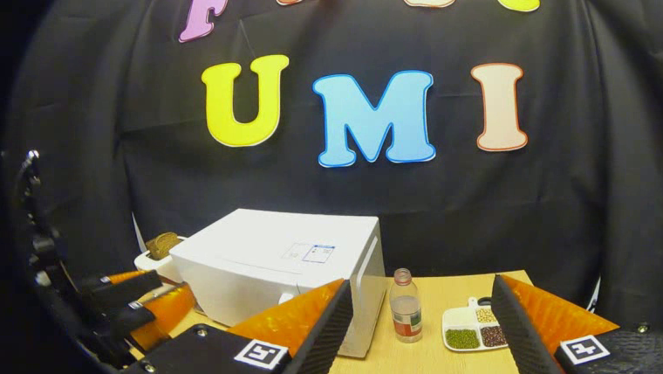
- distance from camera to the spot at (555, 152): 62.3 cm
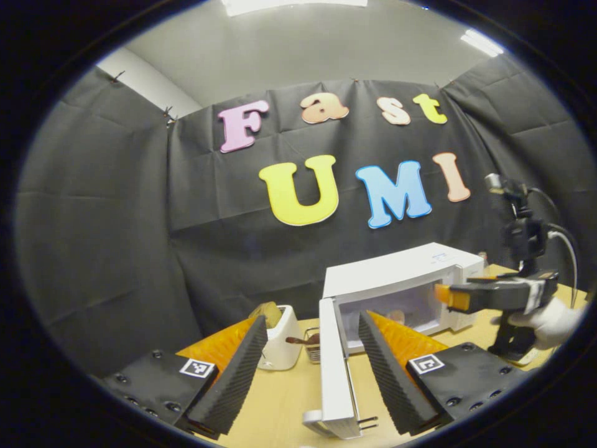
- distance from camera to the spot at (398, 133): 88.6 cm
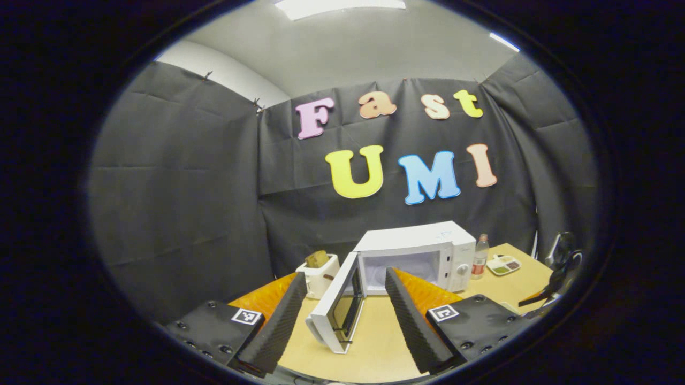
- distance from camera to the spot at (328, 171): 103.2 cm
